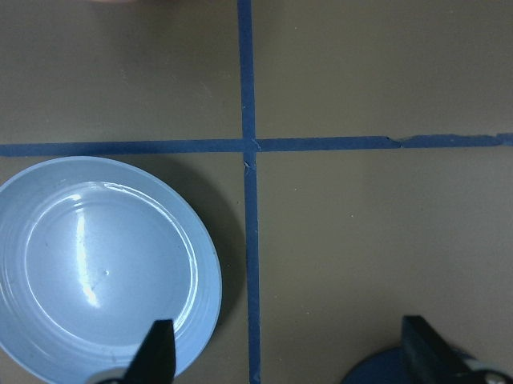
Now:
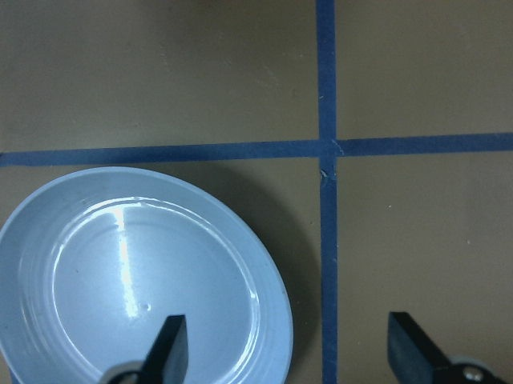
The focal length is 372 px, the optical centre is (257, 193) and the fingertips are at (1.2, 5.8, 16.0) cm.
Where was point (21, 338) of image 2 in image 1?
out of view
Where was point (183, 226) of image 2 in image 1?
[137, 205]
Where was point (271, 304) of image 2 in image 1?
[206, 267]
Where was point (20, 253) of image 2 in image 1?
out of view
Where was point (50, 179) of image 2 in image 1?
[26, 166]
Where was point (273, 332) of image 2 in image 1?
[208, 289]
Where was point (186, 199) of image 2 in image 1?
[140, 183]
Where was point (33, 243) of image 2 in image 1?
[9, 220]
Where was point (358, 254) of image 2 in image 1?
[274, 226]
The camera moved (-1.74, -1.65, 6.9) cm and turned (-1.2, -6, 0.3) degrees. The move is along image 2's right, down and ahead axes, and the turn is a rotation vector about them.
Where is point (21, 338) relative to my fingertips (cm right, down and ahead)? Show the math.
Same point in image 1: out of view, so can't triangulate
Depth by eye ≈ 25.5 cm
Right of the camera = (x − centre x) × depth ÷ focal length = (21 − 257) × 25.5 ÷ 372 = -16.2 cm
Down from the camera = (y − centre y) × depth ÷ focal length = (338 − 193) × 25.5 ÷ 372 = 9.9 cm
From the fingertips = (right, down, depth) − fingertips = (-16.2, 9.9, 25.5) − (1.2, 5.8, 16.0) = (-17.4, 4.1, 9.5) cm
Between the fingers? no
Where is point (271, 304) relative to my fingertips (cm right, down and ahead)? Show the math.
Same point in image 1: (206, 267)
Lens distortion: small
Without the rotation = (206, 267) rotated by (1.2, 6, -0.3) degrees = (246, 258)
Shift in y = 258 − 304 = -46 px
Pixels from centre = 258 − 193 = 65 px
Depth = (focal length × move down − pixels from centre × move ahead) ÷ shift = (372 × (-1.65) − 65 × 6.9) ÷ (-46) = (-613.8 − 448.5) ÷ (-46) = -1062.3 ÷ (-46) = 23.1 cm
Right of the camera = (x − centre x) × depth ÷ focal length = (271 − 257) × 23.1 ÷ 372 = 0.9 cm
Down from the camera = (y − centre y) × depth ÷ focal length = (304 − 193) × 23.1 ÷ 372 = 6.9 cm
From the fingertips = (right, down, depth) − fingertips = (0.9, 6.9, 23.1) − (1.2, 5.8, 16.0) = (-0.3, 1.1, 7.1) cm
Between the fingers? no
